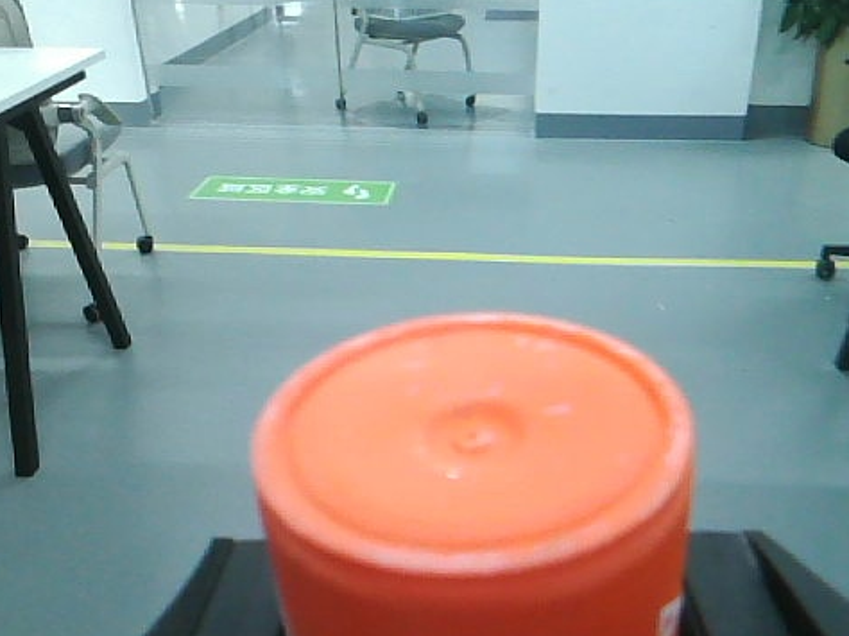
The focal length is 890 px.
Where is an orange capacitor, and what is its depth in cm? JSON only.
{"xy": [471, 489], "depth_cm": 7.8}
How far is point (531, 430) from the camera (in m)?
0.085
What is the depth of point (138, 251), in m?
2.908
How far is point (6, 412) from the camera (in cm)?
205.6
